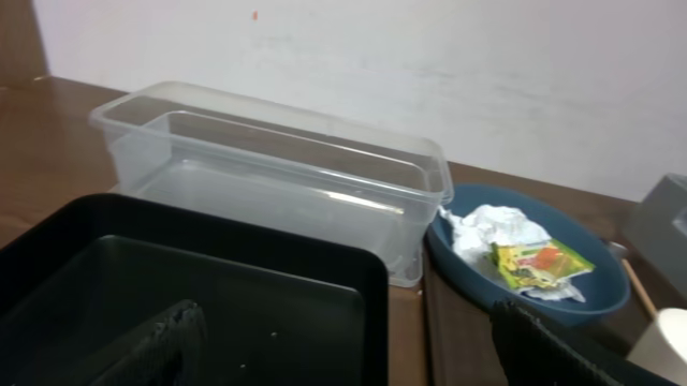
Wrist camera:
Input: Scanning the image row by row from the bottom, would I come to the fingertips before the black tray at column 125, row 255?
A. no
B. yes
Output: B
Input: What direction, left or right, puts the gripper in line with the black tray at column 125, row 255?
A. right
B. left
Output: B
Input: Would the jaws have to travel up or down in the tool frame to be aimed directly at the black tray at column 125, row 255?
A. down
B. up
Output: A
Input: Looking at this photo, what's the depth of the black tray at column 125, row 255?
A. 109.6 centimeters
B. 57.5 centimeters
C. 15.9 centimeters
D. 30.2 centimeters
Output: D
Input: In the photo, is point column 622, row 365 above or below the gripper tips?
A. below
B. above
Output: A
